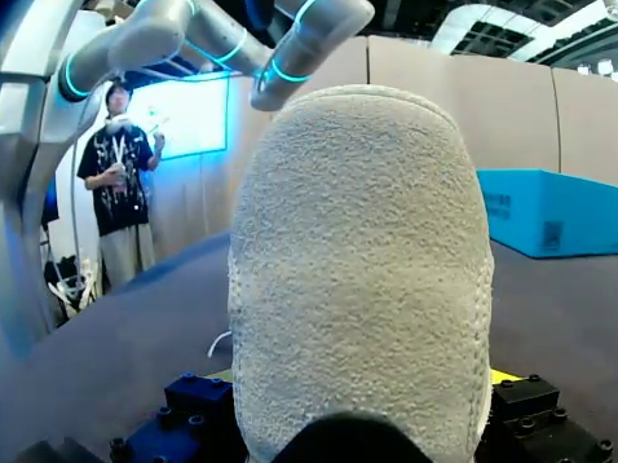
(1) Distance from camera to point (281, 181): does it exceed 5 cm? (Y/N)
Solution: Y
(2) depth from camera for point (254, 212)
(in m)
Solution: 0.073 m
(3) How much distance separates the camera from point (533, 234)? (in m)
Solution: 0.313 m
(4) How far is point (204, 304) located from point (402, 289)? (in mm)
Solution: 257 mm
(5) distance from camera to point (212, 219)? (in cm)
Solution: 201.8 cm
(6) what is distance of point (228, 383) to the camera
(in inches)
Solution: 3.4 in
